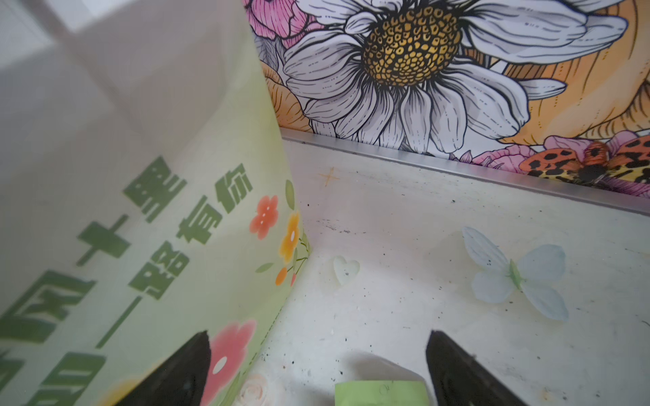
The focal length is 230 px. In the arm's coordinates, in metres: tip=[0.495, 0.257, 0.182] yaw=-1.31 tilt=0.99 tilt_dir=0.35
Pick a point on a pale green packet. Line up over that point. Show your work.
Pale green packet: pixel (382, 393)
Where the gripper would land: (339, 350)
Gap right in the image: about 0.038 m
Gap up in the image: about -0.032 m
Image right, in the arm's axes = (cos(yaw), sin(yaw)) = (cos(-1.31), sin(-1.31)) = (0.258, -0.966)
Image up, in the arm's axes = (-sin(yaw), cos(yaw)) = (0.966, 0.258)
Move = gap right * image right + gap up * image up = 0.038 * (0.258, -0.966) + (-0.032) * (0.966, 0.258) = (-0.021, -0.045) m
New position = tip + move = (0.495, 0.257) + (-0.021, -0.045) = (0.474, 0.212) m
Length of the move = sqrt((-0.021)^2 + (-0.045)^2) = 0.050 m
Lined up before the move (within 0.02 m)? 0.050 >= 0.02, so no
